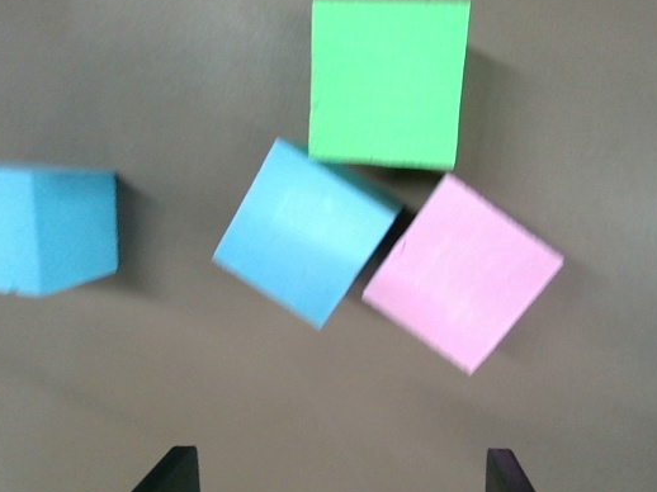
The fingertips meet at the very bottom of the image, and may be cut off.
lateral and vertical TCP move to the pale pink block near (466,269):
right: 1.9 in / up: 2.6 in
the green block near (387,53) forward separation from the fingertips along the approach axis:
1.4 in
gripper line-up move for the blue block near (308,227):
left: 0.7 in / up: 3.3 in
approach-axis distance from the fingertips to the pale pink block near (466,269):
2.0 in
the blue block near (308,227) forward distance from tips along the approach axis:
2.2 in
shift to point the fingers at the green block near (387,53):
right: 0.6 in / up: 5.9 in
